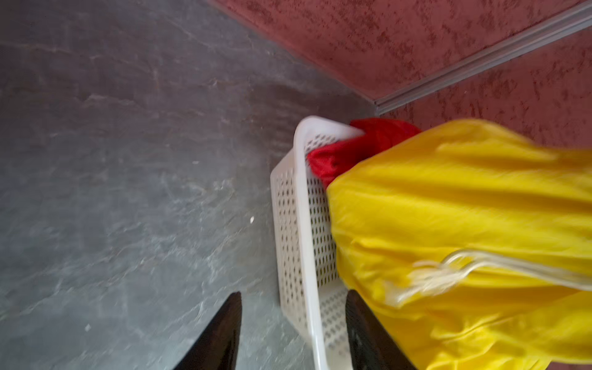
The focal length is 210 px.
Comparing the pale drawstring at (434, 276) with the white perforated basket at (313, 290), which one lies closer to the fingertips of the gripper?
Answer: white perforated basket
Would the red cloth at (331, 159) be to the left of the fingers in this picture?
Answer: no
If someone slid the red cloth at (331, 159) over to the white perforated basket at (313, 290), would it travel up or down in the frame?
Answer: down
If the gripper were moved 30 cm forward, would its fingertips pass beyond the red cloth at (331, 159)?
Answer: yes
